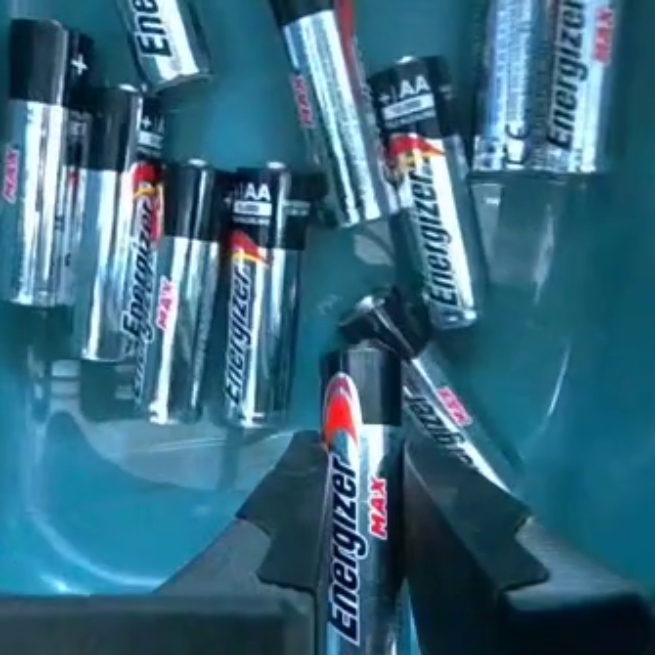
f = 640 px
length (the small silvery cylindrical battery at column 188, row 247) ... 0.05 m.
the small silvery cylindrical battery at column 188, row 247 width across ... 0.01 m.
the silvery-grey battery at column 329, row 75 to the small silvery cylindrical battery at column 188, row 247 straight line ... 0.04 m.
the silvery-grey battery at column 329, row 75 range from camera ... 0.11 m.
